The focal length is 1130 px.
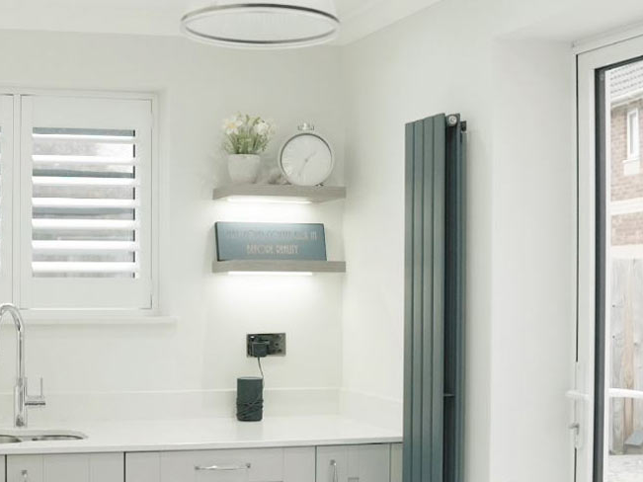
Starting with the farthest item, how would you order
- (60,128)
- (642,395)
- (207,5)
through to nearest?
(60,128)
(642,395)
(207,5)

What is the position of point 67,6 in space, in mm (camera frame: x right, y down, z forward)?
(-938, -870, 4108)

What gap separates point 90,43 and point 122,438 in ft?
4.93

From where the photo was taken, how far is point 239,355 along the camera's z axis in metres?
4.40

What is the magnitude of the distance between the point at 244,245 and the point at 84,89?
0.86 meters

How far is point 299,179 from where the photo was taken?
4.32 m

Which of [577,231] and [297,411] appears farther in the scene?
[297,411]

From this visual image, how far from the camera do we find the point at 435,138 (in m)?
3.73

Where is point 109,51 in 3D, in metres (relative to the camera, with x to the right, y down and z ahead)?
(-0.81, -0.72, 4.24)

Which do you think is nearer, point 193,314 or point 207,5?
point 207,5

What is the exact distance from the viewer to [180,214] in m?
4.32

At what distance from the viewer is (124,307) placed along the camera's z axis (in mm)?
4326

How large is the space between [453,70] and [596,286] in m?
0.83

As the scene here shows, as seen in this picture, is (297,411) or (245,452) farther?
(297,411)

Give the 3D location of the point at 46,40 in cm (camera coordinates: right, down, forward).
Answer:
(-103, -75, 416)

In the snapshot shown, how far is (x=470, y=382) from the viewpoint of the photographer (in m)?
3.67

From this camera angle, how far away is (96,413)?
419 centimetres

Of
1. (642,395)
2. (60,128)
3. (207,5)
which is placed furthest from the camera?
(60,128)

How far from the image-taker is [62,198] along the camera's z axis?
426 centimetres

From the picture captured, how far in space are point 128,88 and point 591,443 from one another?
2097 millimetres

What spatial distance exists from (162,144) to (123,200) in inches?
10.5

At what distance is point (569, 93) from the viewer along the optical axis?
146 inches

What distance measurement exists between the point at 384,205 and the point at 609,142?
2.96 feet
